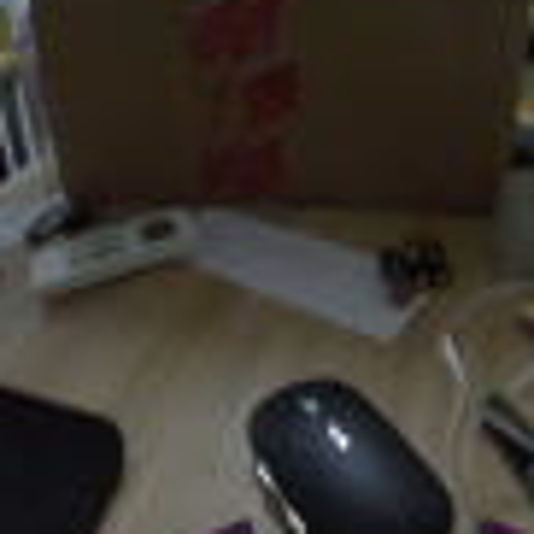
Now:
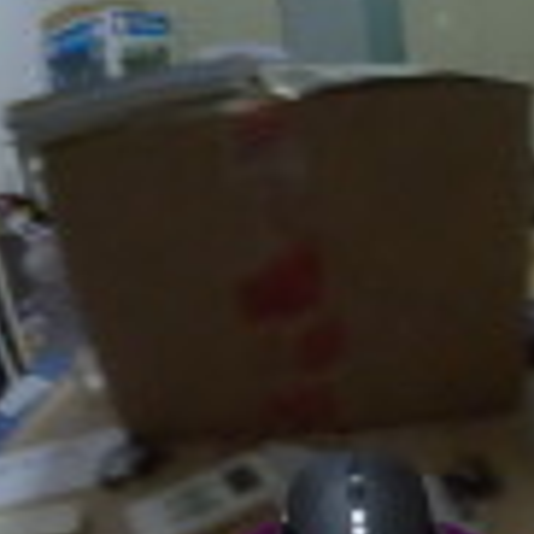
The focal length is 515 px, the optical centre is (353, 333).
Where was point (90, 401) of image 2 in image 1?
[51, 178]
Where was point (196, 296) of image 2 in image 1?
[147, 34]
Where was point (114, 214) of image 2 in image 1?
out of view
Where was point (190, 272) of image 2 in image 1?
[144, 10]
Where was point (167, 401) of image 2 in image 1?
[108, 155]
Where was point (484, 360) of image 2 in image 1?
[458, 142]
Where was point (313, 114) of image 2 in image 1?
out of view
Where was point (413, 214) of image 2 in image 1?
out of view
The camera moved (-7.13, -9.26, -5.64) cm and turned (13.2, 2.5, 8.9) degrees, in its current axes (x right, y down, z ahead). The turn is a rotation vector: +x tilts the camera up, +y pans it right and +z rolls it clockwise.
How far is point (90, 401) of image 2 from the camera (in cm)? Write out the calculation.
Match in image 1: (51, 178)
Lens distortion: too large to triangulate
Depth by eye: about 57.5 cm
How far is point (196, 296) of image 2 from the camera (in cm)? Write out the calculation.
Match in image 1: (147, 34)
Lens distortion: too large to triangulate
Depth by eye: about 41.1 cm
